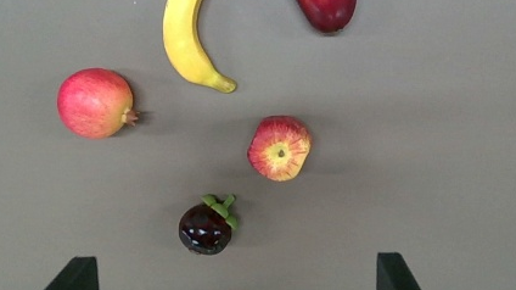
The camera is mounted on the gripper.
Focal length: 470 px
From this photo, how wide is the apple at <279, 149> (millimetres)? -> About 59 mm across.
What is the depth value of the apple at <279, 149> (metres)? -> Estimated at 0.497 m.
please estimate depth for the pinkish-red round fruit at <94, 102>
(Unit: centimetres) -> Its depth is about 49.0 cm.
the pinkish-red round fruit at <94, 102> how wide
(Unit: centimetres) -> Looks like 7.6 cm.
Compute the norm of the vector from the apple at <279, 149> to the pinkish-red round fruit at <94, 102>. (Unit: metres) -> About 0.199 m.
